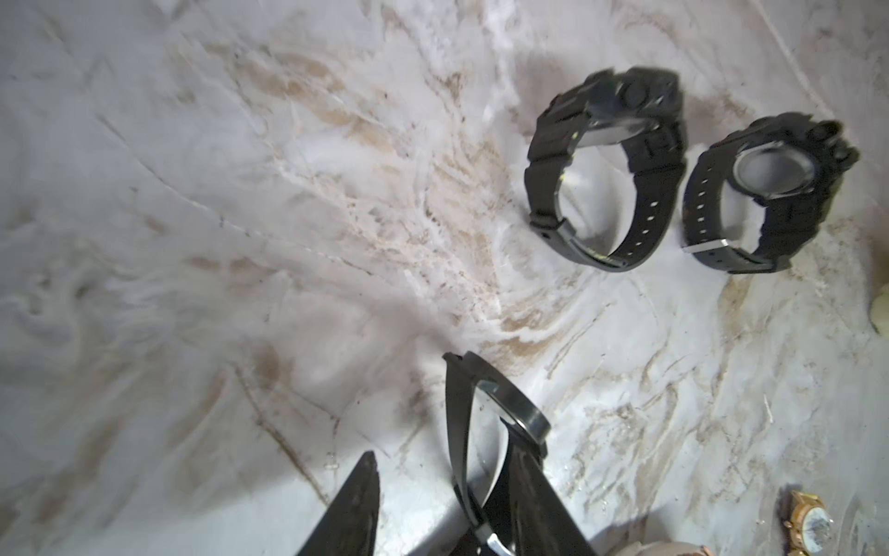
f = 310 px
What's the sideways correction so the jaws line up with the black watch at [625, 109]? Reply in plain English.
Something like 6.7 cm to the right.
how far ahead along the gripper direction is the black watch at [625, 109]
Reply in plain English.
I'd say 6.5 cm.
